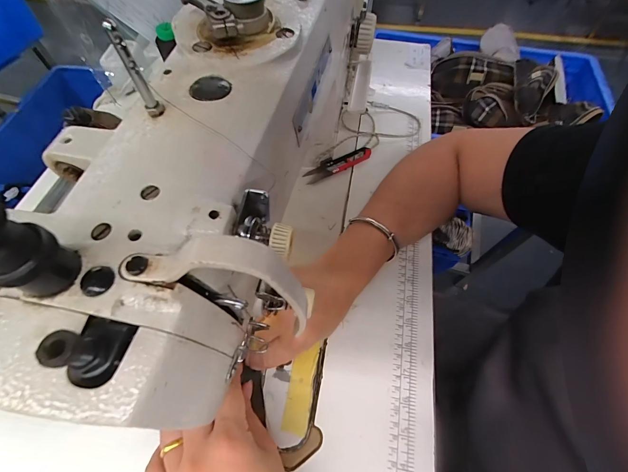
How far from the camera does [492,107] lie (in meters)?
0.545

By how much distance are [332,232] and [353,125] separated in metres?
0.196

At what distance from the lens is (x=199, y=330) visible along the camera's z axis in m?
0.115

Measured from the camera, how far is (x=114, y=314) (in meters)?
0.100

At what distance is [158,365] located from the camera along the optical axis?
10.0 centimetres

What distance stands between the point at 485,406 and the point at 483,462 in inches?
2.08

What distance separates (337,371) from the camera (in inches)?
11.64

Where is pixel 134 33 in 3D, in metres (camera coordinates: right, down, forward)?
(-0.268, -0.301, 0.439)

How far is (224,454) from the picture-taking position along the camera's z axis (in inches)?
7.83

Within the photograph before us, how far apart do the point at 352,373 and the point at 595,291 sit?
0.679ft

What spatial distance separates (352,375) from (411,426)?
2.66 inches

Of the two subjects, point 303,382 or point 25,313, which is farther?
point 303,382

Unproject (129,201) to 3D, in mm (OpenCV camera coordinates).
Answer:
(-76, -14, 122)

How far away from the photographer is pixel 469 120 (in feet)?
1.795

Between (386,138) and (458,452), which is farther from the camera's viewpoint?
(386,138)

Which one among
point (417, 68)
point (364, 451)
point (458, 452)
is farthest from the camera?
point (417, 68)

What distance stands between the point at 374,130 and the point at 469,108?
22.6 centimetres

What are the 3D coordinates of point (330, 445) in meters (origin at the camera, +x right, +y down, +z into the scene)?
(0.015, 0.189, 0.267)

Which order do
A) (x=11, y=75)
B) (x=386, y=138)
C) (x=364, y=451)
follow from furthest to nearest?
1. (x=11, y=75)
2. (x=386, y=138)
3. (x=364, y=451)

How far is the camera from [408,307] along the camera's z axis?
0.327m

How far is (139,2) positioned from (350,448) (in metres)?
0.627

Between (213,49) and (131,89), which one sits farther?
(131,89)

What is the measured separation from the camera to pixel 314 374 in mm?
296
